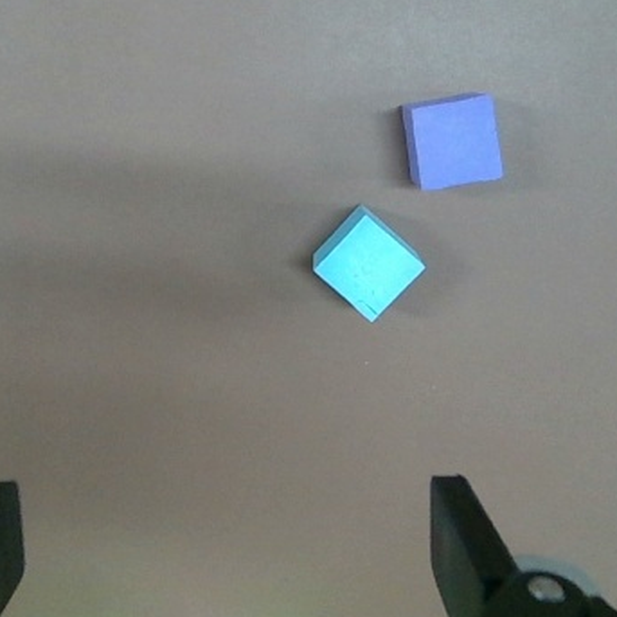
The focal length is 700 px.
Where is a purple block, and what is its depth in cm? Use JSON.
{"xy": [452, 132], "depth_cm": 49.9}
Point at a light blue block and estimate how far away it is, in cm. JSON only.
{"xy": [364, 261], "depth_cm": 52.4}
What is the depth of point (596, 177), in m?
0.56
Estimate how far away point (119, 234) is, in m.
0.59
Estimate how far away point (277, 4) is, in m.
0.55
